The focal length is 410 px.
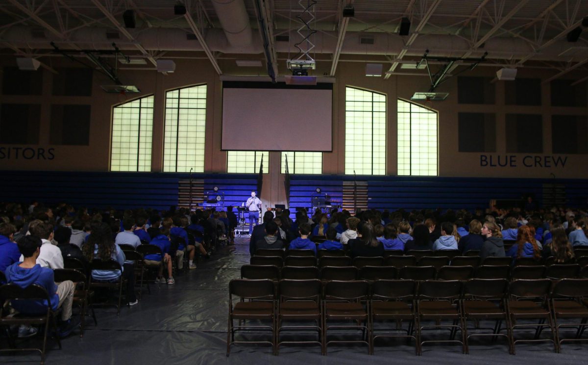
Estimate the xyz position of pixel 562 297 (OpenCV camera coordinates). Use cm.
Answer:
(308, 131, 473)

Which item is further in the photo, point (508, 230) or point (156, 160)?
point (156, 160)

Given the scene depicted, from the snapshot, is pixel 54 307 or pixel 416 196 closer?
pixel 54 307

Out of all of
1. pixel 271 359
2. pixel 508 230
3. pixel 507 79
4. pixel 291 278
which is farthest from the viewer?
pixel 507 79

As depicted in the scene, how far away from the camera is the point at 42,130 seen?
18.8m

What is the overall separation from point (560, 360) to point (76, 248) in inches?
240

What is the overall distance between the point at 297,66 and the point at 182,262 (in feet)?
20.6

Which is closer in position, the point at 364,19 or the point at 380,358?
the point at 380,358

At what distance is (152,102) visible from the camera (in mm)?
19250

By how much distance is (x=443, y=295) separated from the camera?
4527 mm

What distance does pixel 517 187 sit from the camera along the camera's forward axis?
1897 cm

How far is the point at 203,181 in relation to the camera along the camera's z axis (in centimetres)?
1855

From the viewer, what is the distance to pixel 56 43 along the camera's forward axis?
1552 centimetres

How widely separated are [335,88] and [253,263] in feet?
48.8

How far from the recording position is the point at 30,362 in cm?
402

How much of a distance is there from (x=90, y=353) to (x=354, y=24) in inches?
577

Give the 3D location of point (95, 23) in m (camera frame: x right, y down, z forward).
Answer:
(-7.33, -5.85, 15.27)

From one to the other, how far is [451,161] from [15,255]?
1793 centimetres

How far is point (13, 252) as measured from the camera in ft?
16.4

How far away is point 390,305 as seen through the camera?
4.84m

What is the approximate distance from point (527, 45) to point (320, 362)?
48.6 feet

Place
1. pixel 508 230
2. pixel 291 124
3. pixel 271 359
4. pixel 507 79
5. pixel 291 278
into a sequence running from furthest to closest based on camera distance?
1. pixel 291 124
2. pixel 507 79
3. pixel 508 230
4. pixel 291 278
5. pixel 271 359

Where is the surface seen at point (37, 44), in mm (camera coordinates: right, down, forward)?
(-9161, -4918, 14797)
